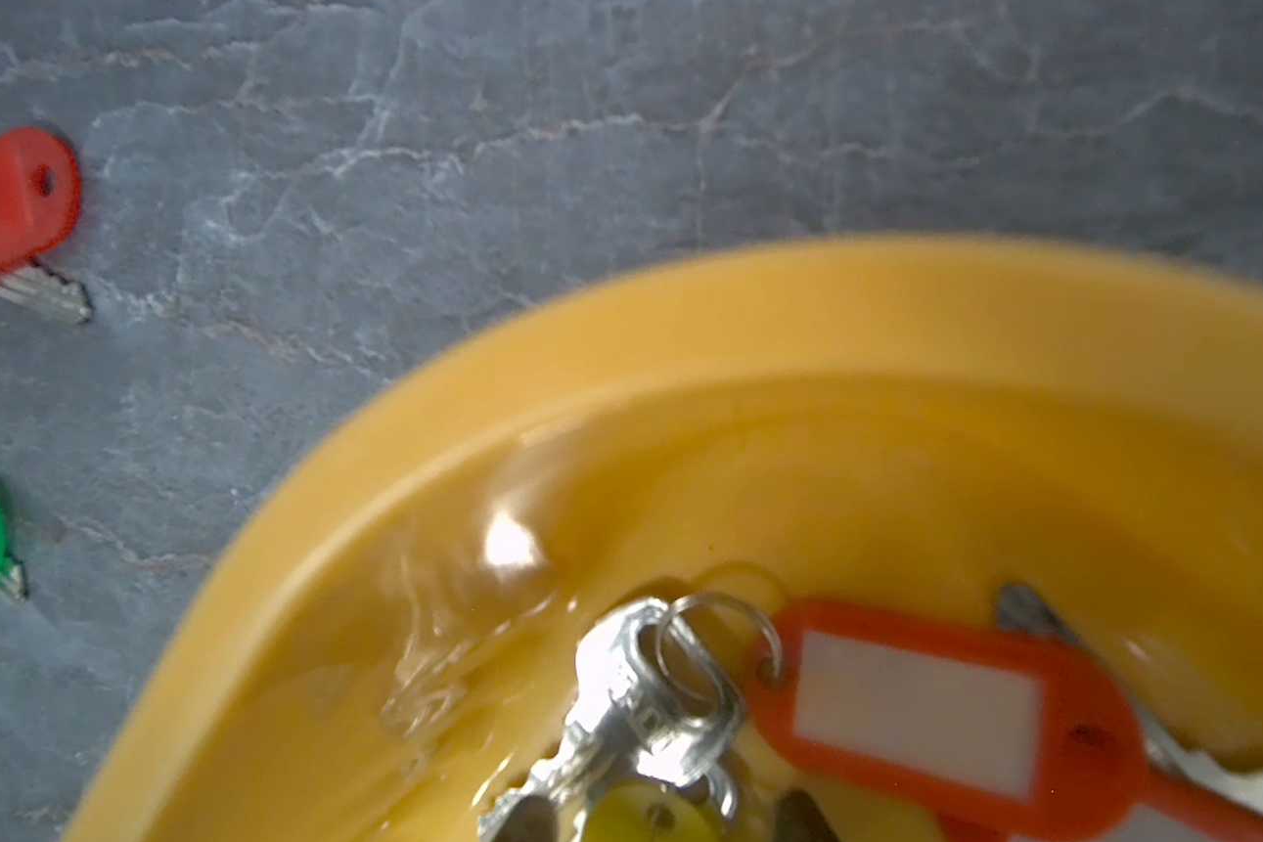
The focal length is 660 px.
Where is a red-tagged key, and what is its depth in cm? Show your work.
Pixel: (979, 725)
Opposite edges: (929, 807), (969, 628)
Apparent span = sqrt((969 - 929)^2 + (807 - 628)^2) = 183 px
True span ≈ 2.2 cm
Distance = focal length * true span / apparent span = 660 * 2.2 / 183 = 7.9 cm
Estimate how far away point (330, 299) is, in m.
0.114
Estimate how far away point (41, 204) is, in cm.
12.6
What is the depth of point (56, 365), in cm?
13.2
